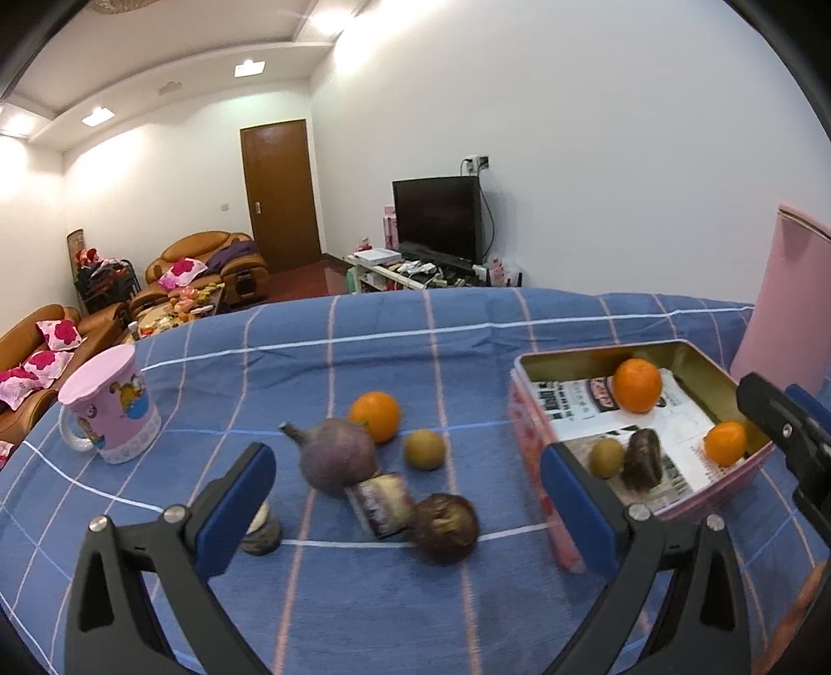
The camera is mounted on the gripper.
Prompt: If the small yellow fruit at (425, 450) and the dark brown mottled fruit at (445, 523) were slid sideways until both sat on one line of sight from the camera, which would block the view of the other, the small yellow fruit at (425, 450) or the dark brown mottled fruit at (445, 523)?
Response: the dark brown mottled fruit

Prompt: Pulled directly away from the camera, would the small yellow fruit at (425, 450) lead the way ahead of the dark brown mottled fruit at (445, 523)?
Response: yes

